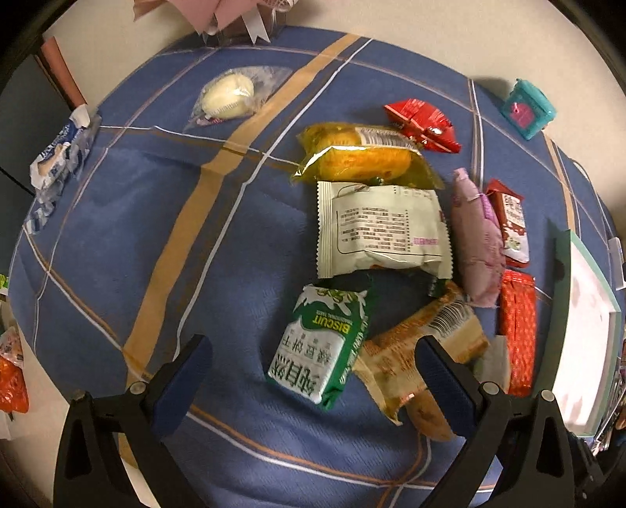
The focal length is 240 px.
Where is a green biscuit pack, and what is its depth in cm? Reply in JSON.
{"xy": [321, 344], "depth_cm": 11.7}
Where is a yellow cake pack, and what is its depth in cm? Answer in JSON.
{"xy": [363, 156], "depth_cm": 14.6}
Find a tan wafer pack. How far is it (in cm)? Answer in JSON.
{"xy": [399, 365], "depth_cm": 11.5}
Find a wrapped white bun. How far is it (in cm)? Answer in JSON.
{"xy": [229, 95], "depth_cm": 17.1}
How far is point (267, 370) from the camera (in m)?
0.142
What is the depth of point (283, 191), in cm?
17.5
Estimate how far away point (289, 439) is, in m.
0.127
